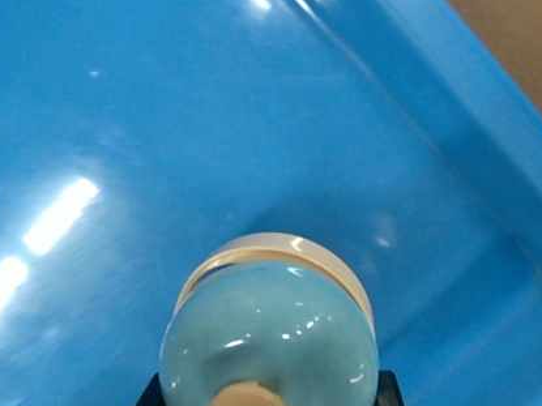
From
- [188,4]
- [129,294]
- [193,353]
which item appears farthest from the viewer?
[129,294]

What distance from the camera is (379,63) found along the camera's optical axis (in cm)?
15.9

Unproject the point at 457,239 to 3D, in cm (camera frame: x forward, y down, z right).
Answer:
(17.6, 1.3, 6.7)

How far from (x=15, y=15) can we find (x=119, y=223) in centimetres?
7.4

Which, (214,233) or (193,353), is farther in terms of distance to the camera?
(214,233)

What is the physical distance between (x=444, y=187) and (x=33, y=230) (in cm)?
14.5

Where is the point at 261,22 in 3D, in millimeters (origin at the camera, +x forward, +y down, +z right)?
(165, -58, -3)

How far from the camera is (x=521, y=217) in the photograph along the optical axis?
0.16 meters

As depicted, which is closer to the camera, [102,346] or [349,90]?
[349,90]

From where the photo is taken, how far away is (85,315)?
188mm

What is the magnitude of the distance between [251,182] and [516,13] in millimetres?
105

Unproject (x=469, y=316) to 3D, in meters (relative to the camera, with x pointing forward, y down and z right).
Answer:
(0.180, 0.042, 0.073)

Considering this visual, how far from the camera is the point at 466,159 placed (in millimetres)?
162

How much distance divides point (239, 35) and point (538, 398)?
152 mm

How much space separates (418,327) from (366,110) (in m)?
0.08

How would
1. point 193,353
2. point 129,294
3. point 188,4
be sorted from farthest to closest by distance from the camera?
1. point 129,294
2. point 188,4
3. point 193,353

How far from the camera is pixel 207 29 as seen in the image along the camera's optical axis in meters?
0.17

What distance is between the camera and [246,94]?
17.0cm

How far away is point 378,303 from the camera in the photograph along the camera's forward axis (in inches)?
7.18

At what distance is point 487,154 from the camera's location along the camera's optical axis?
0.15 m

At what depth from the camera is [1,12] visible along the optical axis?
6.56 inches
